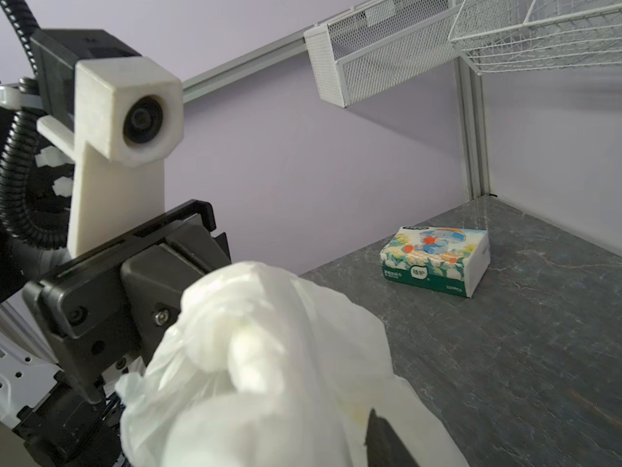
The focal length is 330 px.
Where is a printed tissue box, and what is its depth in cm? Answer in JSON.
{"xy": [436, 260], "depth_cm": 48.1}
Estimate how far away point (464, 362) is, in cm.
40.0
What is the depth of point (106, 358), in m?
0.154
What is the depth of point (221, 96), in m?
0.577
